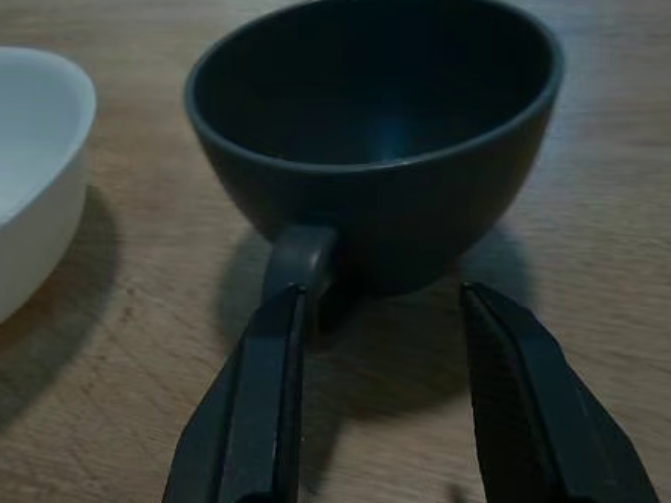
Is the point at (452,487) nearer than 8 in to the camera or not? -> yes
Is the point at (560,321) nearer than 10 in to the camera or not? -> yes
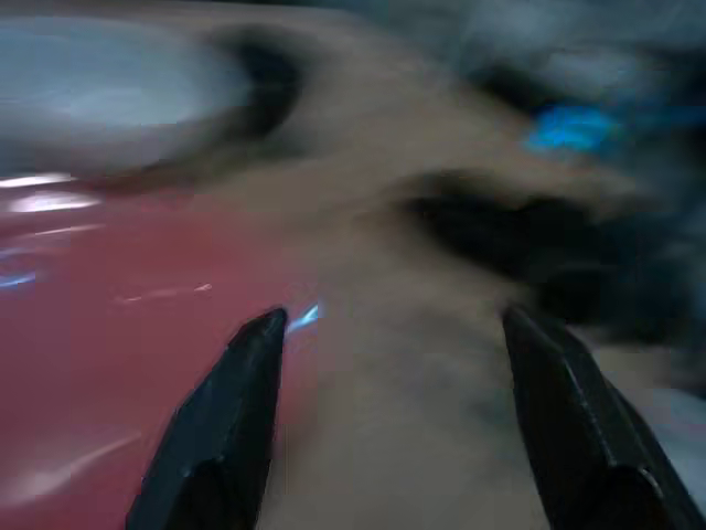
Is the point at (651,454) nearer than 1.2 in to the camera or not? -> no
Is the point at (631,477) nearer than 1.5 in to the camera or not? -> no
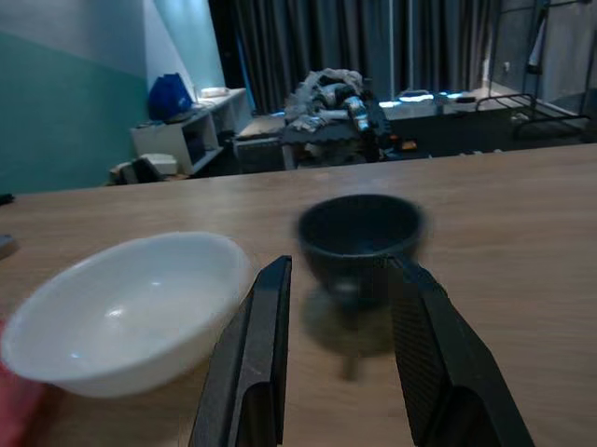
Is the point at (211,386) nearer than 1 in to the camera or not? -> no
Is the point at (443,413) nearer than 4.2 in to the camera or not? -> yes
